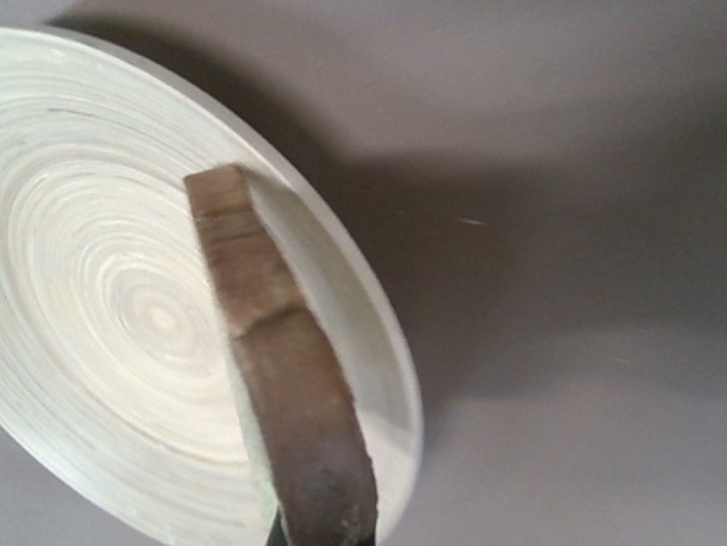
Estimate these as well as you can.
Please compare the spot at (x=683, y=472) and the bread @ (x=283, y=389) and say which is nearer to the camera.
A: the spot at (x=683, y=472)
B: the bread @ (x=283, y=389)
B
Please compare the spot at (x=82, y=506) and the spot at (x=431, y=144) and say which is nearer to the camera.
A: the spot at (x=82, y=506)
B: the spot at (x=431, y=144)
B
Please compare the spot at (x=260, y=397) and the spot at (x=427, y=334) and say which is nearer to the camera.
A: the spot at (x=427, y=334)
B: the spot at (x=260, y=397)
B
